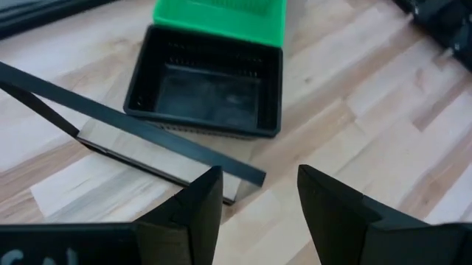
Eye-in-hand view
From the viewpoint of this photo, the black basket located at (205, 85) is 12.4 inches away.
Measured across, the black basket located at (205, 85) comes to 6.3 inches.
